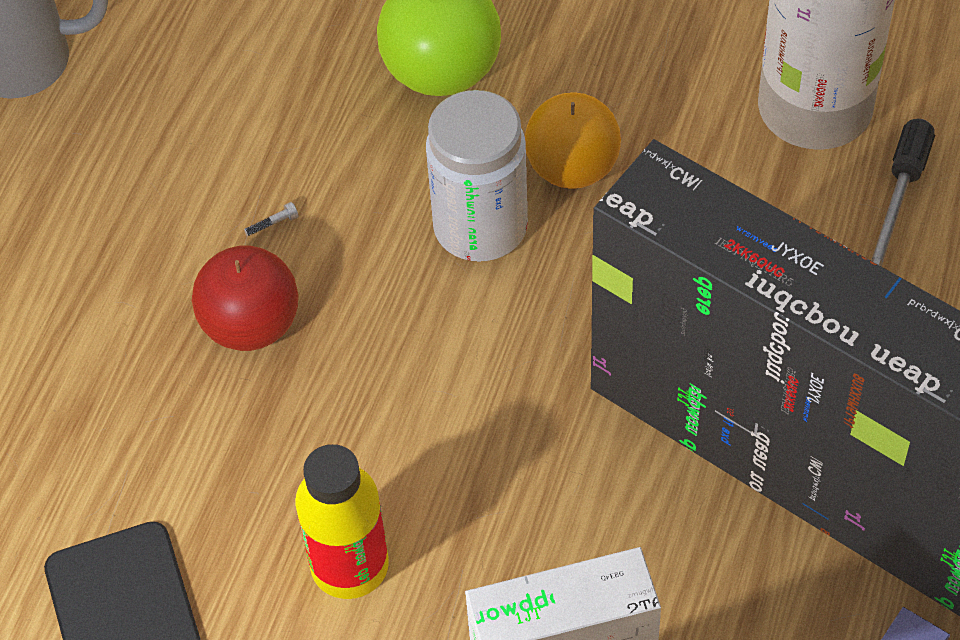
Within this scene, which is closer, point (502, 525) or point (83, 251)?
point (502, 525)

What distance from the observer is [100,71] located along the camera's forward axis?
1.476 metres

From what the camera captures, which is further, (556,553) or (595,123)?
(595,123)

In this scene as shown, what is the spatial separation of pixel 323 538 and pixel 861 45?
452 millimetres

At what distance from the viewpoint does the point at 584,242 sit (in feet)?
4.550

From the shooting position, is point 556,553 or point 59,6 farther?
point 59,6

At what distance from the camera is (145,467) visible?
1.311 metres

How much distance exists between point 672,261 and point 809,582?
225 millimetres

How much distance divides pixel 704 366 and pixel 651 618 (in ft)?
0.586

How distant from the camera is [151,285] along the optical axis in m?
1.381

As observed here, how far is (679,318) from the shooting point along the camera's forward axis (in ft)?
3.920

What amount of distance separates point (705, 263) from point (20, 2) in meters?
0.514

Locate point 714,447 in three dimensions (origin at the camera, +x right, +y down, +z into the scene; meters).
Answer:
(0.138, 0.075, 1.280)

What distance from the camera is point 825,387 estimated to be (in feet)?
3.771

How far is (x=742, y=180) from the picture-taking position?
4.621ft

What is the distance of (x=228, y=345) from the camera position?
4.351 ft

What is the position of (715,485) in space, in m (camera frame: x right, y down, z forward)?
(0.139, 0.098, 1.291)

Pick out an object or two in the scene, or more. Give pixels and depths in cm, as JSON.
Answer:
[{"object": "bottle", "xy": [341, 523], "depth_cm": 118.7}, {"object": "jar", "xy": [477, 175], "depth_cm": 130.4}]
